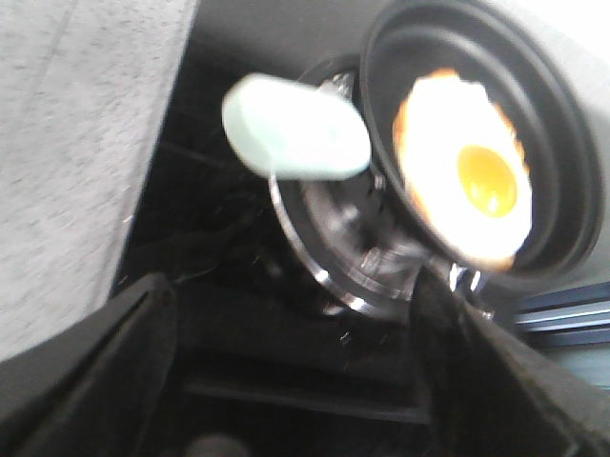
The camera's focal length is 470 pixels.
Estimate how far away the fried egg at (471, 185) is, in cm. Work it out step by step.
Physical span ≈ 11.2 cm
Endpoints: (422, 78), (509, 266)
Span in pixels = √((509 - 422)² + (266 - 78)²) = 207 px
Distance from the camera = focal length × physical span / span in pixels = 470 × 11.2 / 207 = 25.4 cm
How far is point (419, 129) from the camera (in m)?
0.241
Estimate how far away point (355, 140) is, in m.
0.173
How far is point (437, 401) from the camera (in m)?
0.095
